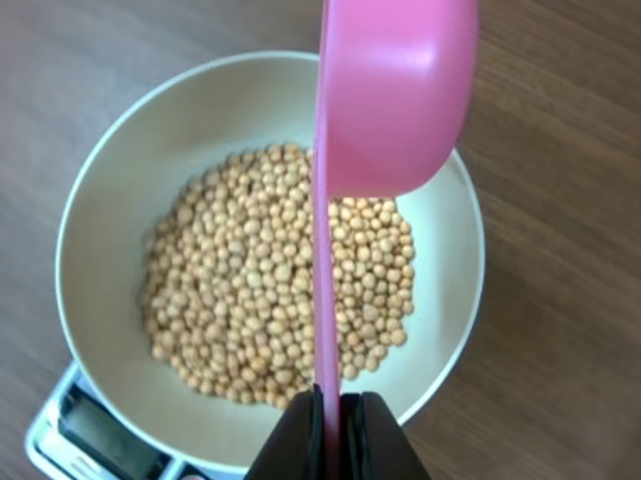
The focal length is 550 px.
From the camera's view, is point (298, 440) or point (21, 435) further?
point (21, 435)

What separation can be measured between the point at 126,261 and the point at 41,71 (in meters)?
0.186

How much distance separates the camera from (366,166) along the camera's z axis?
0.120 m

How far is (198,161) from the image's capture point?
274 mm

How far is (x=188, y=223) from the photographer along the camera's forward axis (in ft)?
0.883

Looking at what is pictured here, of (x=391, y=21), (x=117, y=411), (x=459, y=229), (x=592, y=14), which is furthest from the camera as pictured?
(x=592, y=14)

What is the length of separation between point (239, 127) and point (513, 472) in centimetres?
22.2

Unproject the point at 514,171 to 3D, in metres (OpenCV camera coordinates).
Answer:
(0.115, -0.041, 0.318)

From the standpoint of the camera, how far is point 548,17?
341 millimetres

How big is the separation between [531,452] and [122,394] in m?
0.202

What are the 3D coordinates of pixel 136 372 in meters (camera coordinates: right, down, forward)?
(-0.076, 0.055, 0.232)

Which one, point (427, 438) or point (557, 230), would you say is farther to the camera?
point (557, 230)

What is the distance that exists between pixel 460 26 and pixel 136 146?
17.4 centimetres

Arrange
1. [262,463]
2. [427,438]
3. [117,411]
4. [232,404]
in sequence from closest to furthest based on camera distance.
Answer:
[262,463]
[117,411]
[232,404]
[427,438]

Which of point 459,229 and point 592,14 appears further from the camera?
point 592,14

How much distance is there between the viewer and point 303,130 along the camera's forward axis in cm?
26.8

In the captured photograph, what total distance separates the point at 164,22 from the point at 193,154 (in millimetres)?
146

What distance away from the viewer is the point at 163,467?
0.910ft

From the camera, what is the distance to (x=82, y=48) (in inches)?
14.31

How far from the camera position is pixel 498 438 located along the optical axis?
11.17 inches

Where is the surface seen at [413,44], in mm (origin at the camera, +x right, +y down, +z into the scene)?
(18, -39, 106)

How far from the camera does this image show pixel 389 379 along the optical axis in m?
0.241

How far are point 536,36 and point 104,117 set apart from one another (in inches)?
11.03
